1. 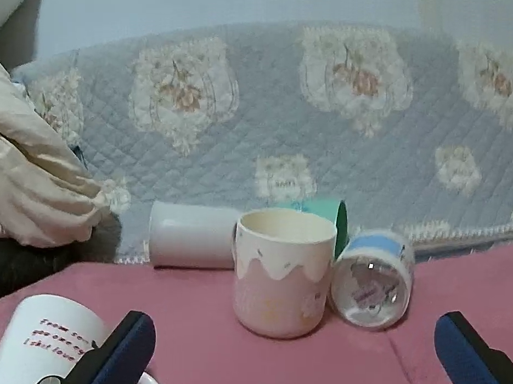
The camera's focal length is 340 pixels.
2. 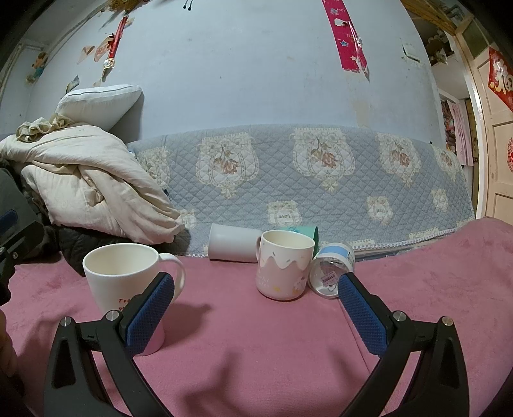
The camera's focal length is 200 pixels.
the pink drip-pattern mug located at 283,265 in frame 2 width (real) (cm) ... 7.6
